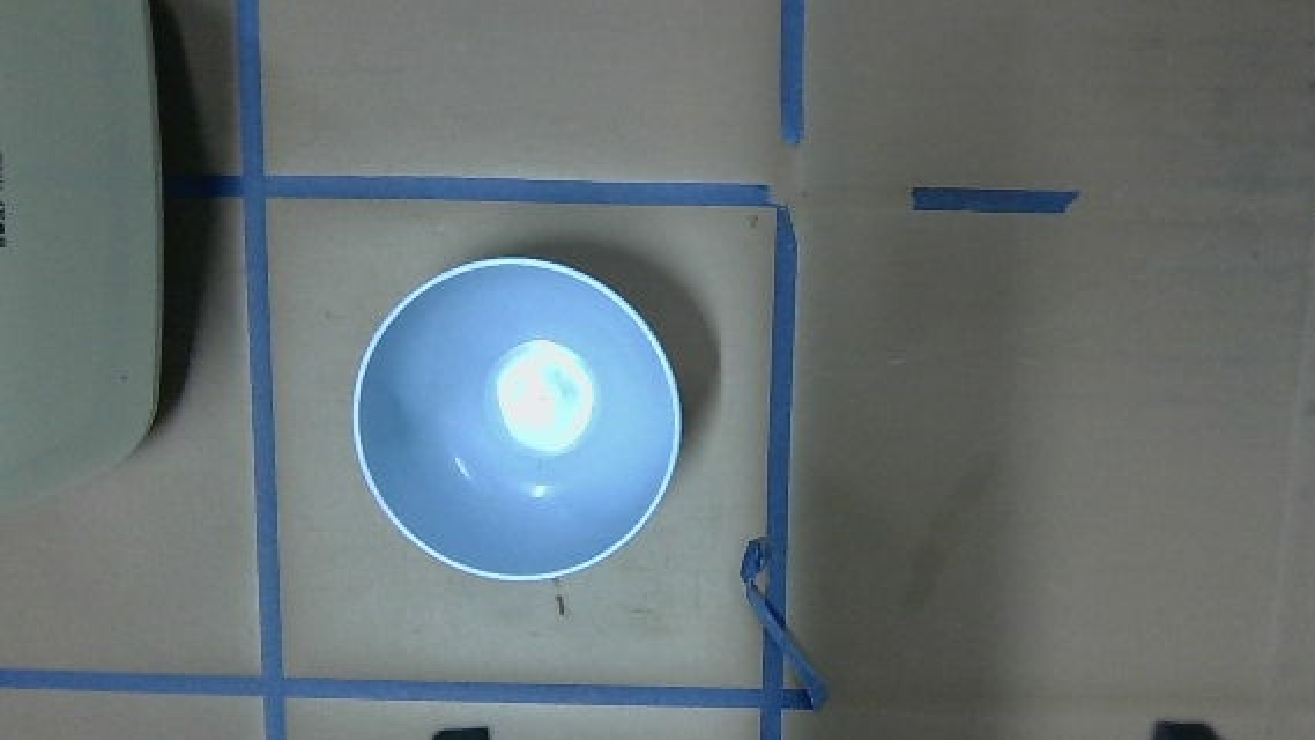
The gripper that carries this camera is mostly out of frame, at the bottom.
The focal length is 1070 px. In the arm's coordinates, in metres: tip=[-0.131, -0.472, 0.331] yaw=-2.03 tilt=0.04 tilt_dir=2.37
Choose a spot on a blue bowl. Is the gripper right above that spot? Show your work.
Blue bowl: at (516, 391)
Going straight down, the gripper lands at: (781, 373)
Gap right in the picture ≈ -0.122 m
Gap up in the picture ≈ -0.008 m
Picture right, in the arm's axes = (cos(yaw), sin(yaw)) = (cos(-2.03), sin(-2.03)) = (-0.443, -0.896)
Picture up, in the arm's axes = (-sin(yaw), cos(yaw)) = (0.896, -0.443)
Move = gap right × picture right + gap up × picture up = -0.122 × (-0.443, -0.896) + (-0.008) × (0.896, -0.443) = (0.047, 0.113) m
Target = tip + move = (-0.131, -0.472) + (0.047, 0.113) = (-0.084, -0.359) m
Distance to move = √(0.047² + 0.113²) = 0.122 m
Lined up (within 0.02 m)? 0.122 ≥ 0.02, so no
